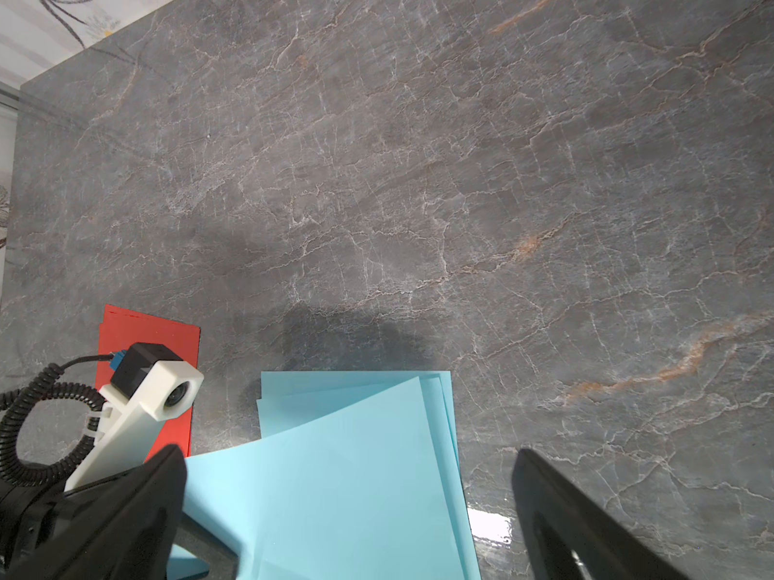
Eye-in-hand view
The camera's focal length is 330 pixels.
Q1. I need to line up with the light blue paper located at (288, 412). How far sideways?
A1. left 2.3 inches

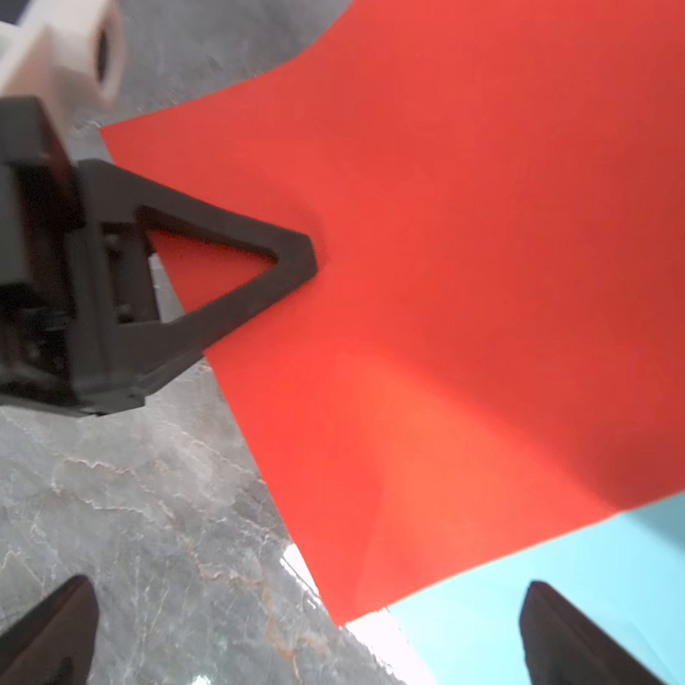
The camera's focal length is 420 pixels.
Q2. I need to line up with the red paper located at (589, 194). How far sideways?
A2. right 3.3 inches

